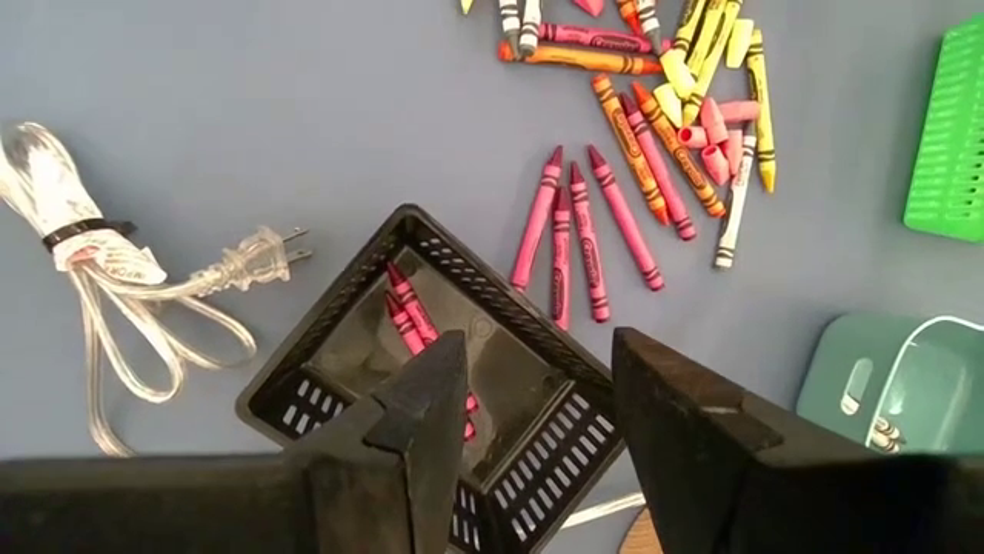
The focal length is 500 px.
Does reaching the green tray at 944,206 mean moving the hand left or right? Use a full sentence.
Relative to the gripper, the green tray at 944,206 is on the right.
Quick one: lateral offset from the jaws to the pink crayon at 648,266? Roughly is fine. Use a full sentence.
I need to move sideways to line up with the pink crayon at 648,266, and the move is 8cm to the right.
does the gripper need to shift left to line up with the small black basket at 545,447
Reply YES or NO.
NO.
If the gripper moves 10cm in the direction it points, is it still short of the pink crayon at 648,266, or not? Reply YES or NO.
YES.
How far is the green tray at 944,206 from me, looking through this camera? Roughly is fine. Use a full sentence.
Along the camera's viewing axis, the green tray at 944,206 is 30cm out.
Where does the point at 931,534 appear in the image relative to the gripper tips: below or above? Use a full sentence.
The point at 931,534 appears below the gripper tips in the image.
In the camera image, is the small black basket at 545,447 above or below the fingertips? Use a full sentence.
The small black basket at 545,447 appears below the fingertips in the camera image.
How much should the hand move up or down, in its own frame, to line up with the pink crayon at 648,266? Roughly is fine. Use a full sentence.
For the arm to point straight at the pink crayon at 648,266, its up/down shift in the end effector's frame is 4cm down.
